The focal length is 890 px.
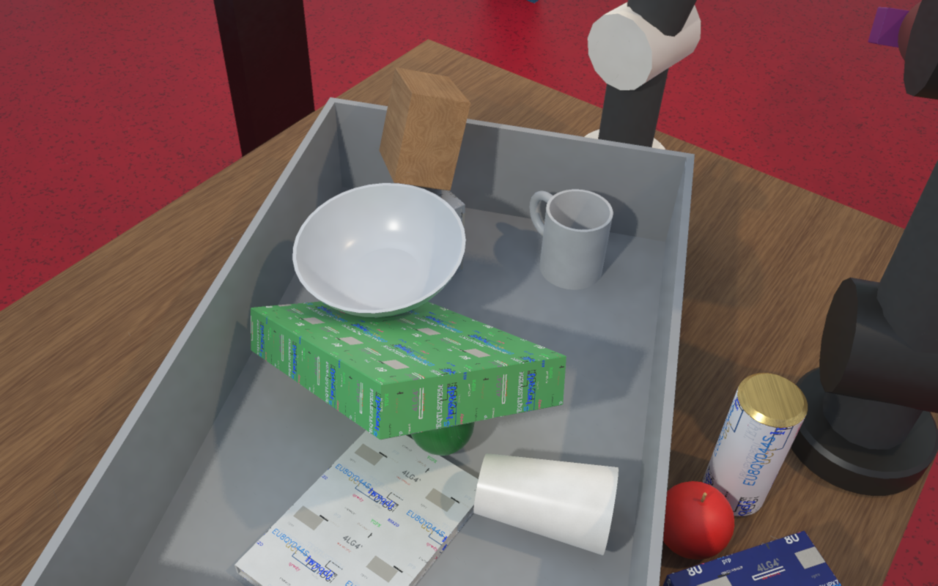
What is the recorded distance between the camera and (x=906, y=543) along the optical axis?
5.204 ft

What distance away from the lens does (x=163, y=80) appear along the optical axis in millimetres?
2591

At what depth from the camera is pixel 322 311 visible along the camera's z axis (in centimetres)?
79.3

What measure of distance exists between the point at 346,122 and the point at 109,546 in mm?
521

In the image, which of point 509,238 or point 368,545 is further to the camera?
point 509,238

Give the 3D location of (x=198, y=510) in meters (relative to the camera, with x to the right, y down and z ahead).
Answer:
(-0.226, 0.182, 0.743)

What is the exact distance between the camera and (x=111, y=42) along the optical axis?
2735 mm

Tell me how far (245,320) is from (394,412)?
0.285m

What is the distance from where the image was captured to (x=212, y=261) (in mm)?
964

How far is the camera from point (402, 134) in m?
0.855

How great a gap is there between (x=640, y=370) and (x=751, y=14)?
8.158 ft

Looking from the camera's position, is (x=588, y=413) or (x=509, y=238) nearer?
(x=588, y=413)

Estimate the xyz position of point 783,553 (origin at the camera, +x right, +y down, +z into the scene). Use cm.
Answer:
(23.1, 19.1, 65.2)

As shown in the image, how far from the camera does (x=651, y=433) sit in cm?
74.9

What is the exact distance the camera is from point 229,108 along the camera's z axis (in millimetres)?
2499

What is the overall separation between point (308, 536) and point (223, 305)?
0.216 m

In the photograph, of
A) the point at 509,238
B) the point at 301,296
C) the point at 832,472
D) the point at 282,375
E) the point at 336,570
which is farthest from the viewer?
the point at 509,238
